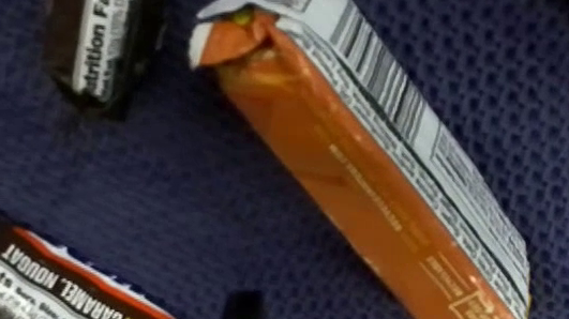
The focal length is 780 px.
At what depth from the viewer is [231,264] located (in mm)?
236

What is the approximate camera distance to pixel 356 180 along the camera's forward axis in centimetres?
17.4

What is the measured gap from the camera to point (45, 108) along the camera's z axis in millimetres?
219

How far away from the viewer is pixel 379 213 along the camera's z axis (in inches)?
6.94

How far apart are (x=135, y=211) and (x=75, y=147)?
0.082ft

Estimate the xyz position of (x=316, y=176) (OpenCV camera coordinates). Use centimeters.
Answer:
(0.7, 0.4, 17.7)

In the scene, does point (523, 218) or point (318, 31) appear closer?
point (318, 31)

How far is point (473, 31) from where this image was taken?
7.81 inches

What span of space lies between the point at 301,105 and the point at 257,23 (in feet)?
0.063

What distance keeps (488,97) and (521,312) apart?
5.7 centimetres

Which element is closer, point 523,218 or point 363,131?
point 363,131

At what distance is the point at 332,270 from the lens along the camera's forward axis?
0.760ft

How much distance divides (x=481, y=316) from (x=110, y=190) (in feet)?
0.364

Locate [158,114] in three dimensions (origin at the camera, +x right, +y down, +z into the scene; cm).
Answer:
(-3.4, -1.2, 21.7)

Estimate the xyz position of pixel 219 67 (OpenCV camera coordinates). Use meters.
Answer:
(-0.014, -0.019, 0.171)

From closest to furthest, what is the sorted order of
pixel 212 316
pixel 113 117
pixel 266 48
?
pixel 266 48 → pixel 113 117 → pixel 212 316

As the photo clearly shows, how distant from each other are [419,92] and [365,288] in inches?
2.48

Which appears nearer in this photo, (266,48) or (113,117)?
(266,48)

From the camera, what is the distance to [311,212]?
225 mm

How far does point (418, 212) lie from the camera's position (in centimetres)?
17.5

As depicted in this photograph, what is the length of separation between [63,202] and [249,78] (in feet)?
0.296

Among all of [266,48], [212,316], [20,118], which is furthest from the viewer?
[212,316]

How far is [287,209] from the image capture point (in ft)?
0.741
